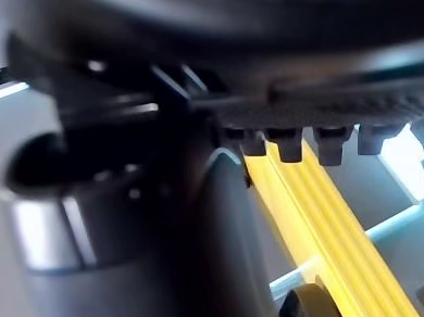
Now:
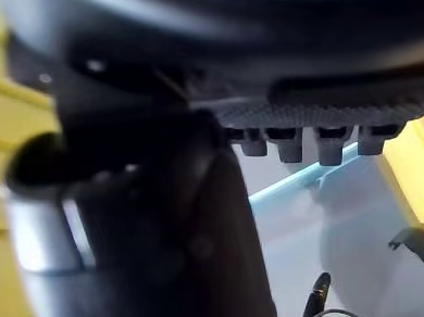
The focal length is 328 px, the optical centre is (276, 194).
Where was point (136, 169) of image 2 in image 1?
on the gripper
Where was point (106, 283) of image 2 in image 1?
on the gripper
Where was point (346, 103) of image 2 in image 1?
on the gripper
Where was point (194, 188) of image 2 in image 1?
on the gripper
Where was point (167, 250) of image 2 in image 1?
on the gripper
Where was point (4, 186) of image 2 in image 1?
on the gripper
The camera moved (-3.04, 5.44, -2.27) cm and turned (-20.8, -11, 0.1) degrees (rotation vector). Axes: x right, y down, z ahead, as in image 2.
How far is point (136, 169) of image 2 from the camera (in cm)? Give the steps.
Match in image 1: it moves with the camera, so can't triangulate
Depth by eye ≈ 5.0 cm
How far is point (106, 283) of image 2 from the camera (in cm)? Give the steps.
Match in image 1: it moves with the camera, so can't triangulate
Depth by eye ≈ 5.2 cm
